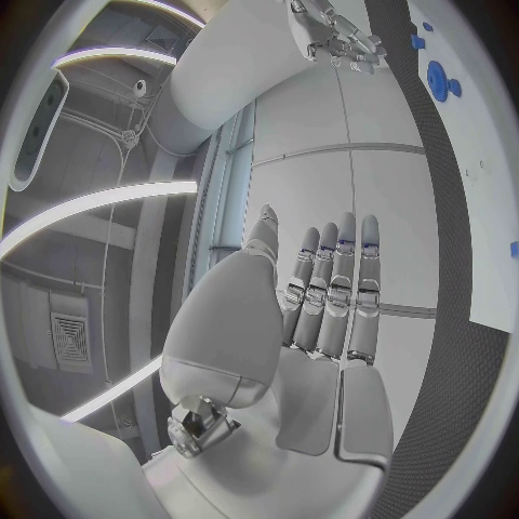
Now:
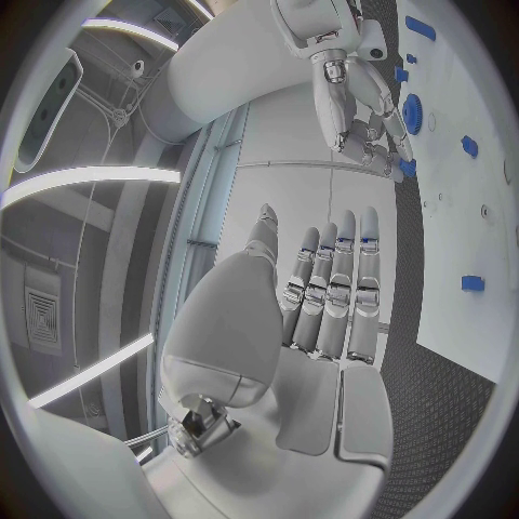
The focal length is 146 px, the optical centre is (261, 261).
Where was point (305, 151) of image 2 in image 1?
[320, 138]
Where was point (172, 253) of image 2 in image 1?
[196, 261]
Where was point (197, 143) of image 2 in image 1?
[209, 150]
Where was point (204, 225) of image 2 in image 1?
[225, 229]
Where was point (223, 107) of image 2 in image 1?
[230, 110]
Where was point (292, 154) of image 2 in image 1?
[307, 143]
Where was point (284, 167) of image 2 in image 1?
[301, 157]
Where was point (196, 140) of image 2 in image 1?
[207, 147]
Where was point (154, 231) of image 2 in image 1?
[176, 243]
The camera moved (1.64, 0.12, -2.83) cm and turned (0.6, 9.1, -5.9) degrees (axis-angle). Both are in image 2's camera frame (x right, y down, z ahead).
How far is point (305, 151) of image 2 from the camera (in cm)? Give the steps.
Same point in image 1: (320, 138)
Lens distortion: too large to triangulate
Estimated depth: about 93.2 cm
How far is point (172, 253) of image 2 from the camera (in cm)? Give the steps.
Same point in image 1: (196, 261)
Lens distortion: too large to triangulate
Estimated depth: about 161.9 cm
